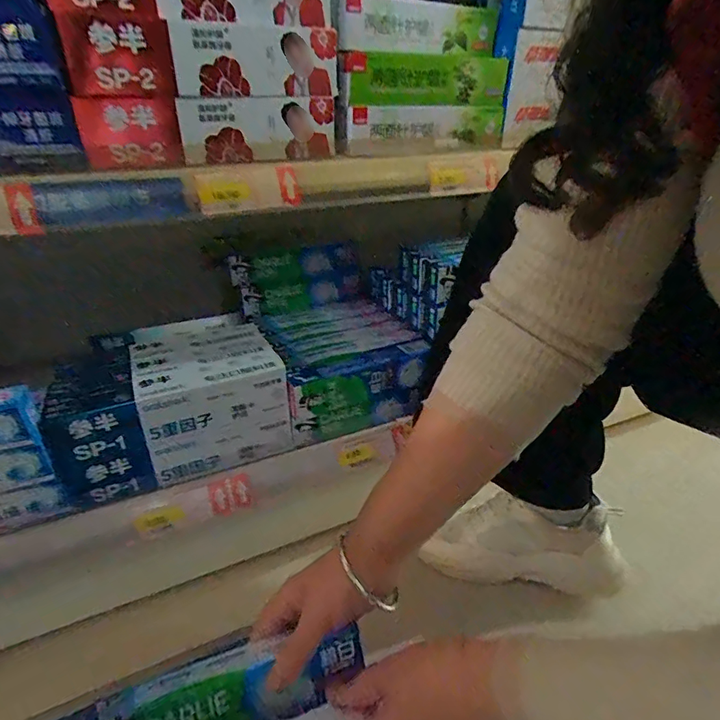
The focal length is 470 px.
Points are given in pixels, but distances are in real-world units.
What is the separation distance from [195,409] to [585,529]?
0.463 m

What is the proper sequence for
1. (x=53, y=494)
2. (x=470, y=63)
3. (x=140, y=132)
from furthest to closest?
(x=470, y=63)
(x=53, y=494)
(x=140, y=132)

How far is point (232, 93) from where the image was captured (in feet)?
1.351

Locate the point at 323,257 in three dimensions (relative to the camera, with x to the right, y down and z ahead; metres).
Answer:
(-0.053, -0.147, 0.679)

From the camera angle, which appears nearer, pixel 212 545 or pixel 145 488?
pixel 145 488

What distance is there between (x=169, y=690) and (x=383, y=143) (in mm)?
507

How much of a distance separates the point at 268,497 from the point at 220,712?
244mm

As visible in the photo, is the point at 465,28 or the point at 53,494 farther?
the point at 465,28

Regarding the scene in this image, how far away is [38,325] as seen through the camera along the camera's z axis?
0.528 metres

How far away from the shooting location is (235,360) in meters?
0.513

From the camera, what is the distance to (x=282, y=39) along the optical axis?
41.3 cm

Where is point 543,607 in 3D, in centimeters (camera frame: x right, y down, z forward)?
(21.3, 28.8, 54.9)

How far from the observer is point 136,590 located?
20.41 inches

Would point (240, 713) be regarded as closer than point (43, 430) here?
Yes

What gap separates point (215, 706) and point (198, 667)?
0.103 ft

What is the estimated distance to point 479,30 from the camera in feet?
1.678

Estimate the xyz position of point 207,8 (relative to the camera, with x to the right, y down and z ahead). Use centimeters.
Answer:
(-12.4, -28.6, 38.4)

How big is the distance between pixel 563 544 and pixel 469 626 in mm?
147

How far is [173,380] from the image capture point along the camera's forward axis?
473mm

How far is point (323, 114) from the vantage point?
0.458m

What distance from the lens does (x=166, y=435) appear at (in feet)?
1.538

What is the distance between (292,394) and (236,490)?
5.06 inches

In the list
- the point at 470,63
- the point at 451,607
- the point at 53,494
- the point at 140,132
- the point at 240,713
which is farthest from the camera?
the point at 451,607
